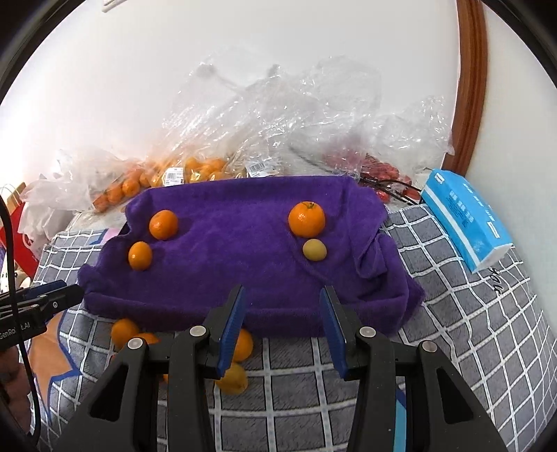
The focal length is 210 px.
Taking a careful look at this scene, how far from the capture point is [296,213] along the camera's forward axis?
24.1cm

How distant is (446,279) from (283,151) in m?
0.276

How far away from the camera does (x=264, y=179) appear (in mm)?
298

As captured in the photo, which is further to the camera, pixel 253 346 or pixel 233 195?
pixel 233 195

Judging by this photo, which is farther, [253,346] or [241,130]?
[241,130]

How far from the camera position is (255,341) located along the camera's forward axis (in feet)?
0.565

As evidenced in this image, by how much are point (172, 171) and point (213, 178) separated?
0.089 meters

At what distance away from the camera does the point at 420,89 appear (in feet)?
1.038

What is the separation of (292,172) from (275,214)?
3.03 inches

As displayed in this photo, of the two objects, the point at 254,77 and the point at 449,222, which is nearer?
the point at 449,222

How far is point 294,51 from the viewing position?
0.946ft

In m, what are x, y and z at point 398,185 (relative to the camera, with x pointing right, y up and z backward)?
(0.194, 0.085, -0.315)

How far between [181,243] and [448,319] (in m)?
0.323

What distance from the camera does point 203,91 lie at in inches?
10.73

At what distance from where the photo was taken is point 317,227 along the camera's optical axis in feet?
0.785

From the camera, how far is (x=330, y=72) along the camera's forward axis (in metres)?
0.180

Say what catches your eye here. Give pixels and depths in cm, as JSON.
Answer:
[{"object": "small yellow fruit", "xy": [314, 249], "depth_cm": 22.0}, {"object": "blue tissue pack", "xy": [467, 223], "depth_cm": 20.1}, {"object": "orange", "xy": [306, 219], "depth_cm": 23.6}]

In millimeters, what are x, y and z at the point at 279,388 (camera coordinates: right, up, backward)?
(-3, -122, -141)
